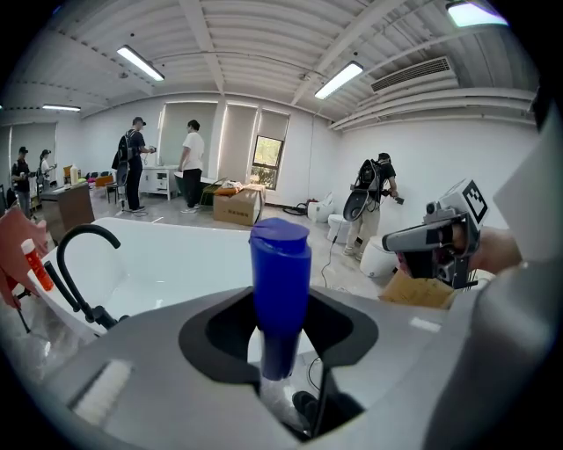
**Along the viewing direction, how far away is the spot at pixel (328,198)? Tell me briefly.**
It's 11.0 feet away.

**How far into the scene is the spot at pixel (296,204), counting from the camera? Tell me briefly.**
I'd say 13.3 feet.

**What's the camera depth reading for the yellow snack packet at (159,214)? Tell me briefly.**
No yellow snack packet in view, so I can't say.

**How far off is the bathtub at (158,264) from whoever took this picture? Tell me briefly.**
I'd say 2.5 feet.

